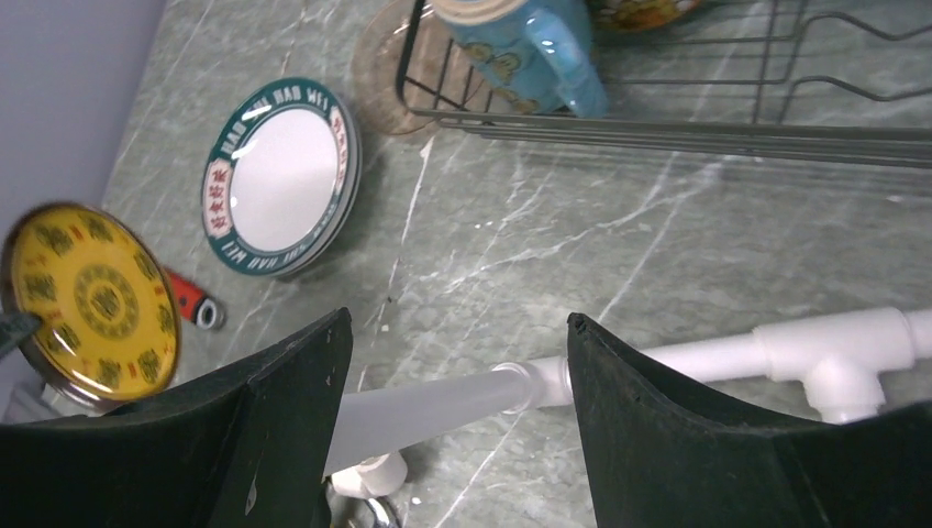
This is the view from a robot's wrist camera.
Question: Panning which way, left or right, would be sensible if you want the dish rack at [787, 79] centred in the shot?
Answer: Right.

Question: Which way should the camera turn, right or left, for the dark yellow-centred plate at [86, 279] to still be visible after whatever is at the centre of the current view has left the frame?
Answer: Left.

